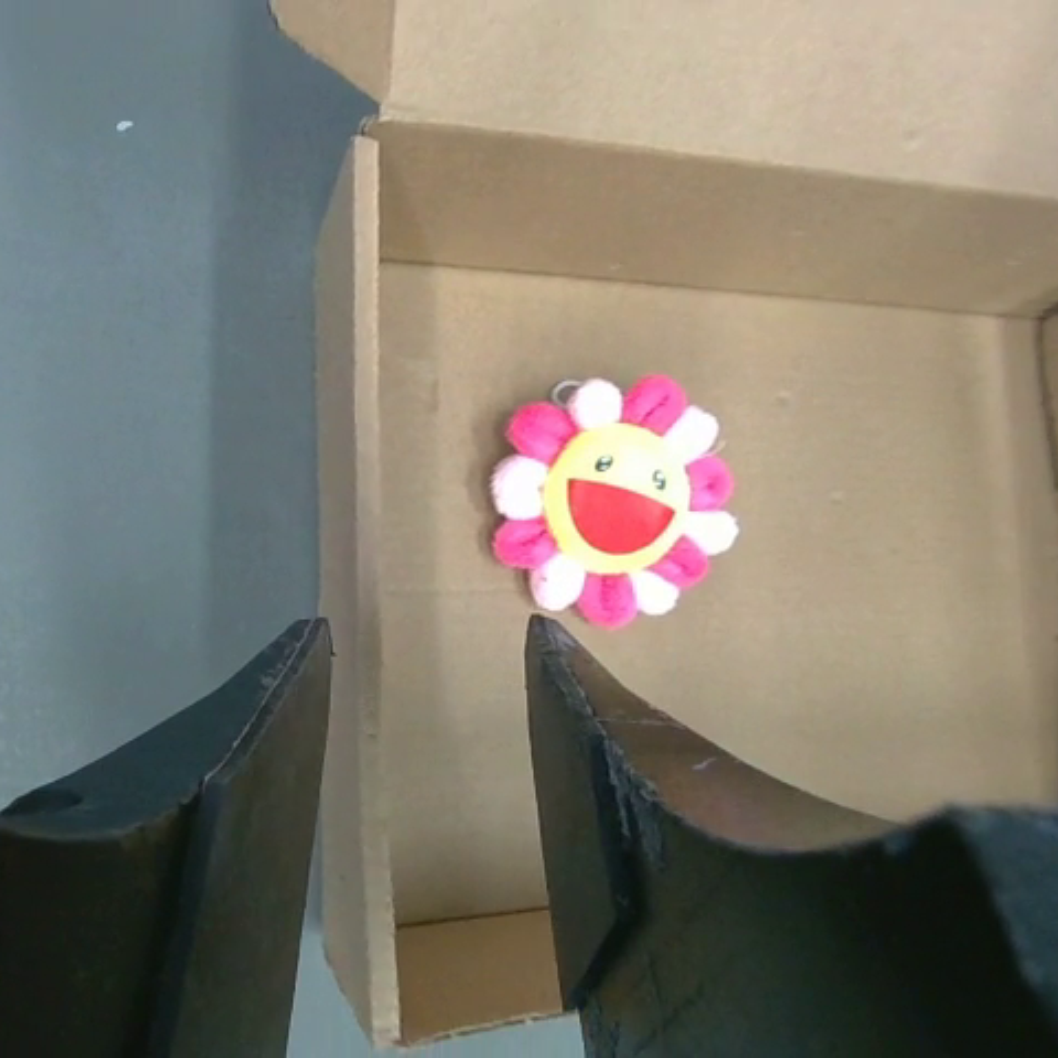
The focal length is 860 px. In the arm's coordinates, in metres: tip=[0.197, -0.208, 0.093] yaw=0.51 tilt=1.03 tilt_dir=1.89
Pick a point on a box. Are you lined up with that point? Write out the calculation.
Box: at (821, 210)
Going straight down, the gripper lands at: (393, 641)
Error right in the image ≈ 0.112 m
Error up in the image ≈ 0.108 m
Image right, in the arm's axes = (cos(yaw), sin(yaw)) = (cos(0.51), sin(0.51)) = (0.873, 0.488)
Image up, in the arm's axes = (-sin(yaw), cos(yaw)) = (-0.488, 0.873)
Move = error right × image right + error up × image up = 0.112 × (0.873, 0.488) + 0.108 × (-0.488, 0.873) = (0.045, 0.149) m
New position = tip + move = (0.197, -0.208) + (0.045, 0.149) = (0.242, -0.059) m
Distance to move = √(0.045² + 0.149²) = 0.156 m
Lined up (within 0.02 m)? 0.156 ≥ 0.02, so no
